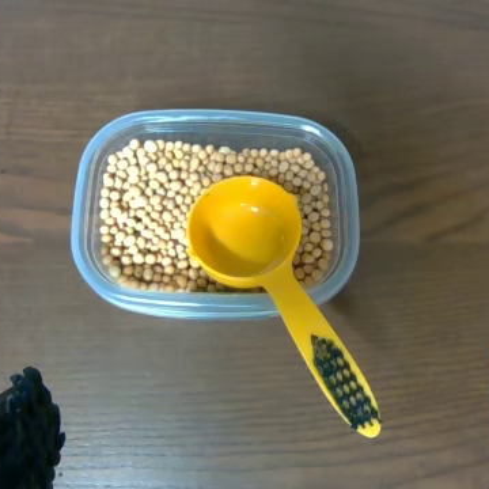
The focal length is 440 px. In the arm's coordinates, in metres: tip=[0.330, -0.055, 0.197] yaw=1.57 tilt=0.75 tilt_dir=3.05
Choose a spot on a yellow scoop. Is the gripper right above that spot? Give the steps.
Yellow scoop: at (245, 216)
Going straight down, the gripper lands at: (232, 391)
Gap right in the picture: about 0.003 m
Gap up in the picture: about 0.102 m
Picture right, in the arm's axes = (cos(yaw), sin(yaw)) = (cos(1.57), sin(1.57)) = (0.001, 1.000)
Picture up, in the arm's axes = (-sin(yaw), cos(yaw)) = (-1.000, 0.001)
Move = gap right * picture right + gap up * picture up = 0.003 * (0.001, 1.000) + 0.102 * (-1.000, 0.001) = (-0.102, 0.003) m
Goal = tip + move = (0.330, -0.055) + (-0.102, 0.003) = (0.228, -0.052) m
Distance to move = sqrt((-0.102)^2 + 0.003^2) = 0.102 m
Lined up (within 0.02 m)? 0.102 >= 0.02, so no
